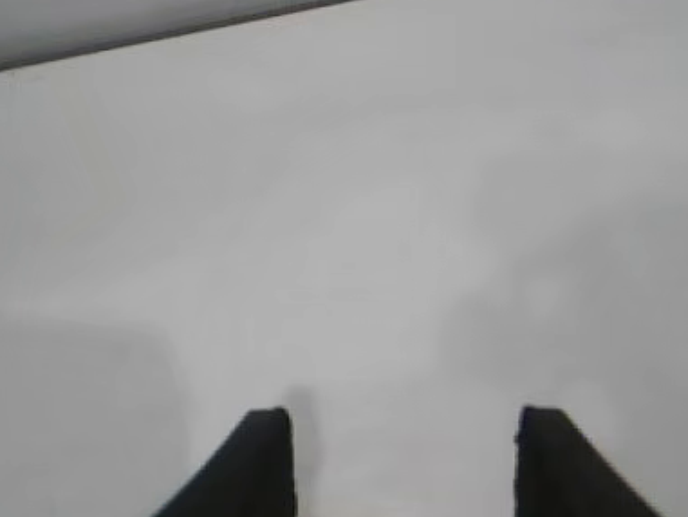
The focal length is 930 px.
Q: what is distance of the surface at (158, 284) to the camera
A: ~28.8 cm
Q: Tell me which of the surface at (539, 134) and the surface at (152, 508) is more distant from the lens.
A: The surface at (539, 134)
Q: How far off is the surface at (257, 156) from whoever took this picture?
A: ~30.5 cm
Q: What's the distance from my viewpoint to the surface at (286, 313)?
A: ~29.3 cm
Q: Say the depth of the surface at (401, 18).
A: ~32.7 cm
Q: Distance of the surface at (618, 315) from the lens?
A: ~31.1 cm
Q: Length of the straight line joining the surface at (152, 508) and the surface at (401, 18)?
A: ~18.1 cm
Q: Tell me the distance between the surface at (539, 134) and the surface at (257, 156).
A: ~9.9 cm
